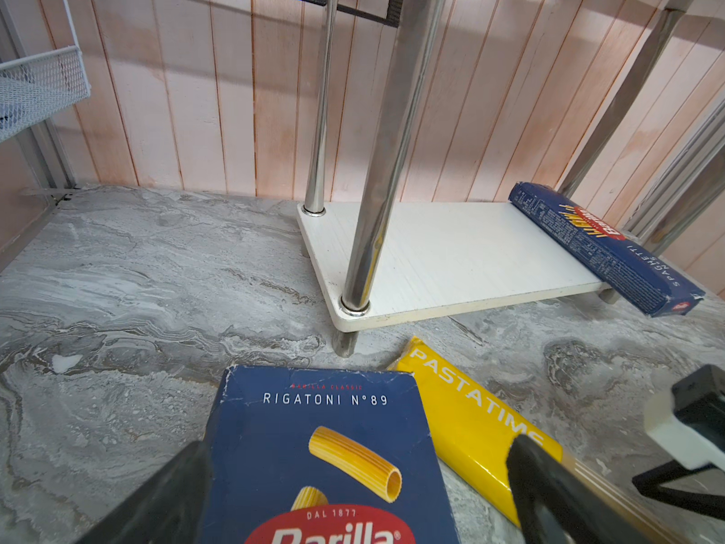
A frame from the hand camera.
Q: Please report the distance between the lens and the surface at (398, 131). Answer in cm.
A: about 18.8 centimetres
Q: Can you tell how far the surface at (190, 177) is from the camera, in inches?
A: about 20.3 inches
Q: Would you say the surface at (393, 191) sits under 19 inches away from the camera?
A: yes
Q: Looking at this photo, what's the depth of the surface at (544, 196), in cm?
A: about 49.6 centimetres
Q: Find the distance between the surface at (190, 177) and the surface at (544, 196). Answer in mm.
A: about 586 millimetres
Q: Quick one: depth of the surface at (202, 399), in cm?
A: about 25.7 centimetres
